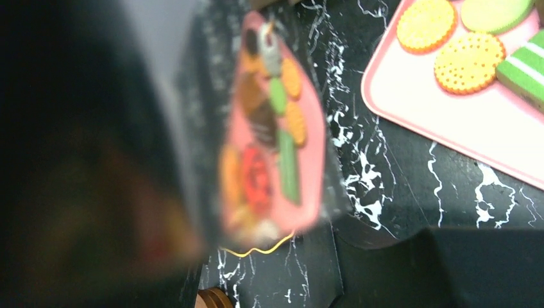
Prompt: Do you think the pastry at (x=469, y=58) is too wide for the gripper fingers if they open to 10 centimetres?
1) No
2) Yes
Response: 1

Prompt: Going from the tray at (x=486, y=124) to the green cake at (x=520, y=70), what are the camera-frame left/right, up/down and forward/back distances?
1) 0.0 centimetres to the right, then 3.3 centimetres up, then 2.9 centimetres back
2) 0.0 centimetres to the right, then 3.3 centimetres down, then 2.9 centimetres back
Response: 1

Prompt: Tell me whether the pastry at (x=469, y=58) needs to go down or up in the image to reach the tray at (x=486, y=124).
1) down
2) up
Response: 1

